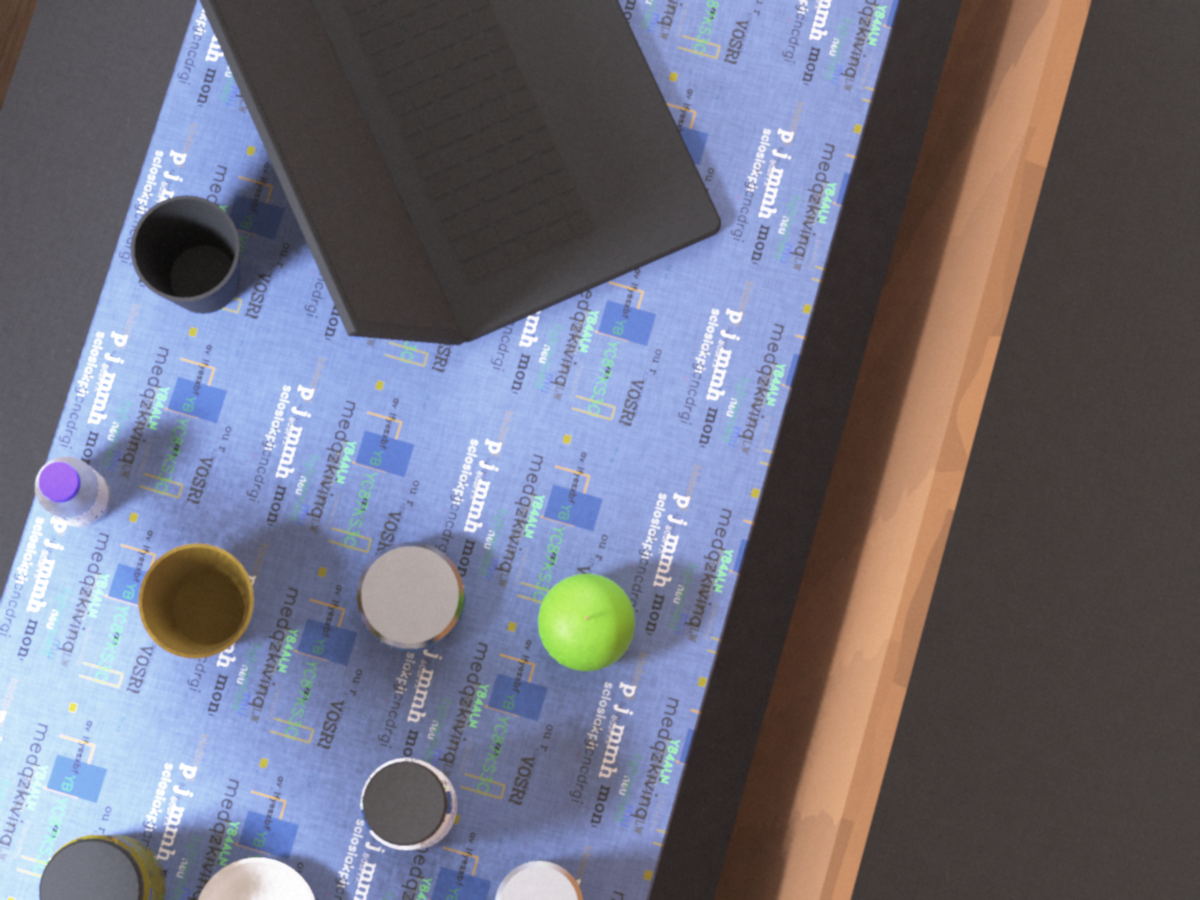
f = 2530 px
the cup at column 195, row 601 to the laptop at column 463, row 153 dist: 42 cm.
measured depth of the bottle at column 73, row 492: 194 cm.
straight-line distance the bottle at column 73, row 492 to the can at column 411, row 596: 27 cm.
